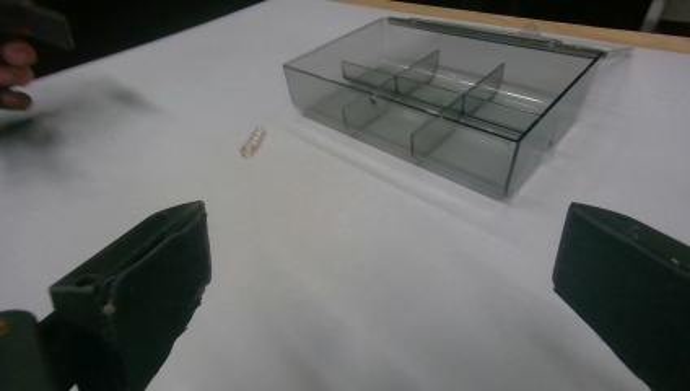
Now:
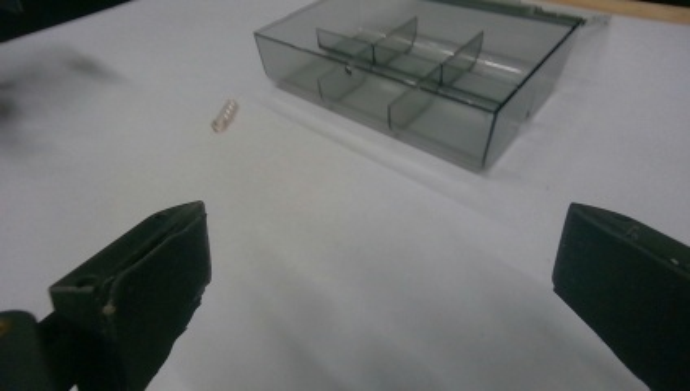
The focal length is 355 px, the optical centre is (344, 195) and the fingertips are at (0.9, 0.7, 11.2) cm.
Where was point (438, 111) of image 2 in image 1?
[460, 139]
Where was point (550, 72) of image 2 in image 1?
[572, 102]
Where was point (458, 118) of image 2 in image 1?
[480, 146]
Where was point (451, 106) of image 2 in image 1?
[473, 135]
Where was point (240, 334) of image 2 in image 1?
[246, 348]
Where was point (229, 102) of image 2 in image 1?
[258, 129]
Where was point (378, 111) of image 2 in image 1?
[401, 139]
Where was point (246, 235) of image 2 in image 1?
[264, 254]
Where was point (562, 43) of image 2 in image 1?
[583, 74]
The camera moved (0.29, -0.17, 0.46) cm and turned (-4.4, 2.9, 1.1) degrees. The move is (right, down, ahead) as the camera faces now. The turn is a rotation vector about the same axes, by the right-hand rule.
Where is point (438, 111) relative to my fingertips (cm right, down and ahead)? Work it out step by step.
Same point in image 1: (460, 139)
Lens distortion: small
Without the rotation = (460, 139) rotated by (4.4, -2.9, -1.1) degrees = (441, 110)
Disparity in x = 441 - 438 = 3 px, too small to triangulate
Depth by eye ≈ 18.7 cm
Right of the camera = (x - centre x) × depth / focal length = (438 - 344) × 18.7 / 355 = 5.0 cm
Down from the camera = (y - centre y) × depth / focal length = (111 - 195) × 18.7 / 355 = -4.4 cm
From the fingertips = (right, down, depth) - fingertips = (5.0, -4.4, 18.7) - (0.9, 0.7, 11.2) = (4.1, -5.1, 7.5) cm
Would closing now pinch that exact spot? no
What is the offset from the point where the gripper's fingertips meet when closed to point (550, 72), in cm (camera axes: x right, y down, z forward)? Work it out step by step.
Same point in image 1: (572, 102)
Lens distortion: small
Without the rotation = (572, 102) rotated by (4.4, -2.9, -1.1) degrees = (550, 71)
Disparity in y = 71 - 72 = -1 px, too small to triangulate
Depth by eye ≈ 21.2 cm
Right of the camera ≈ 12.5 cm
Down from the camera ≈ -7.4 cm
From the fingertips = (right, down, depth) - fingertips = (12.5, -7.4, 21.2) - (0.9, 0.7, 11.2) = (11.6, -8.1, 10.0) cm
Would closing now pinch that exact spot? no
